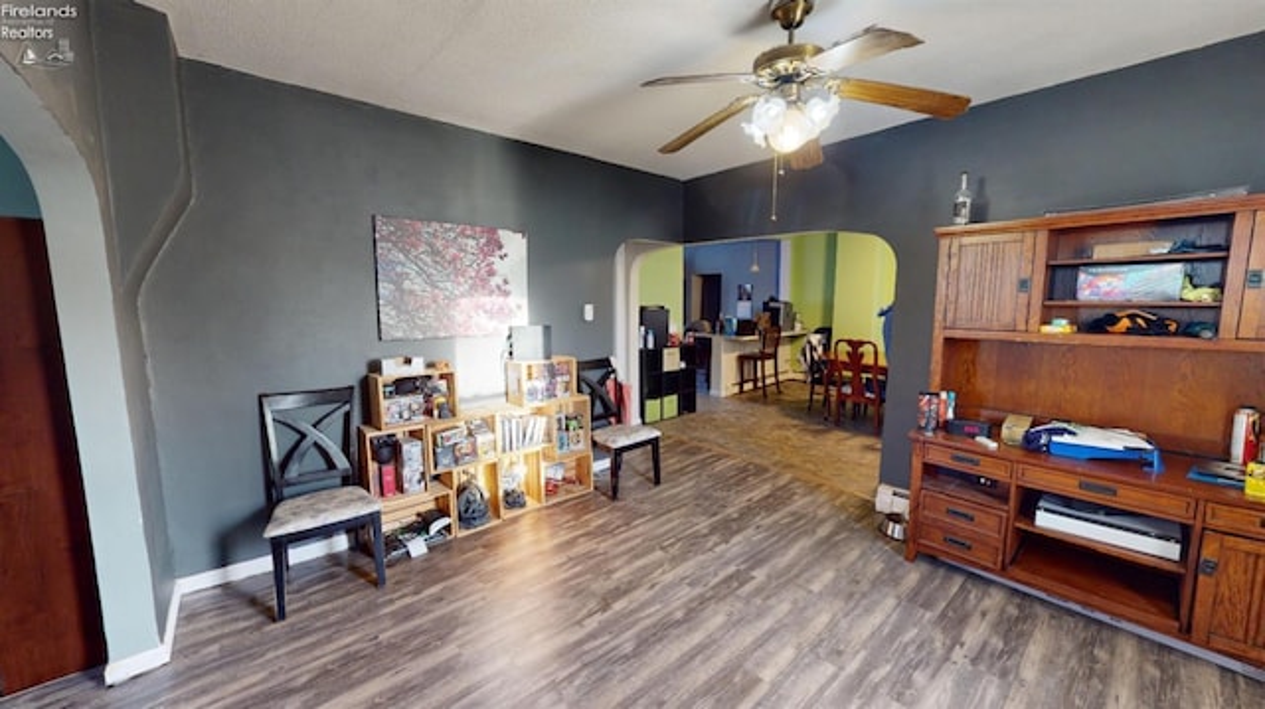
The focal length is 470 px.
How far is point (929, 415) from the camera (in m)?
2.71
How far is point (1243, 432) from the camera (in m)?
2.06
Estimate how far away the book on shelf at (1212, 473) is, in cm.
201.9
